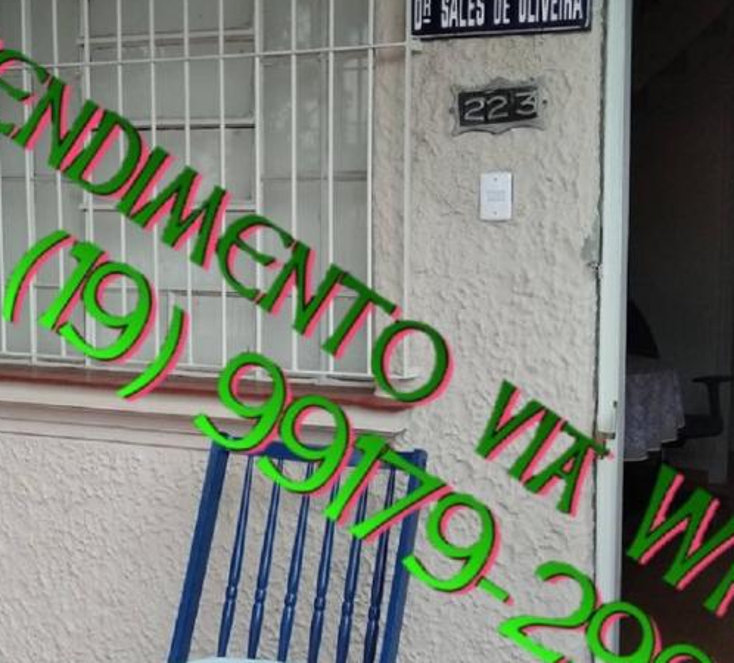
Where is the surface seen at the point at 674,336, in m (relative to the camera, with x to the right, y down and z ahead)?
(1.73, 0.03, 6.36)

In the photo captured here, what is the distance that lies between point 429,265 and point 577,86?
51 cm

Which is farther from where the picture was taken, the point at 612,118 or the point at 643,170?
the point at 643,170

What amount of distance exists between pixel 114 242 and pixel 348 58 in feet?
2.78

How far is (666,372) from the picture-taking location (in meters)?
3.92

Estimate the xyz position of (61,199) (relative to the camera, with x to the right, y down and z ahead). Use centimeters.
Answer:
(-83, -36, 321)

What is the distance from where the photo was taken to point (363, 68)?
278 cm

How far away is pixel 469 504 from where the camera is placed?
1.46 m

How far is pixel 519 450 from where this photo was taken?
8.33ft

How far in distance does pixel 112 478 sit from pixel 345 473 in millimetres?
725

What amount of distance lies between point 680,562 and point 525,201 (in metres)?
1.17

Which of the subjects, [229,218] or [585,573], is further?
[229,218]

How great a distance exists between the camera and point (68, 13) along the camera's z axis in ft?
10.5

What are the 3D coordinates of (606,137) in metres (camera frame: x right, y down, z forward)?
(0.51, -0.42, 2.45)

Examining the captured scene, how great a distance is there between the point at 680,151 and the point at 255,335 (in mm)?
4046

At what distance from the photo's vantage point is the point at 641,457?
3.67 m

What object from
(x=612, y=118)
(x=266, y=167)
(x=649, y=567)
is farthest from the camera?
(x=649, y=567)

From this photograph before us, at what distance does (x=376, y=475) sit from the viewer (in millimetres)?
2661

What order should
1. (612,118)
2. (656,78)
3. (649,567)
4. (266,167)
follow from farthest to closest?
(656,78), (649,567), (266,167), (612,118)

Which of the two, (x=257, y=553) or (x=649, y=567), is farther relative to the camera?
(x=649, y=567)

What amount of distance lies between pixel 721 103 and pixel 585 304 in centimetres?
423

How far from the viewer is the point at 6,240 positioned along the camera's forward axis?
3320 millimetres

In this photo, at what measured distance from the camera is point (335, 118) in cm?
285
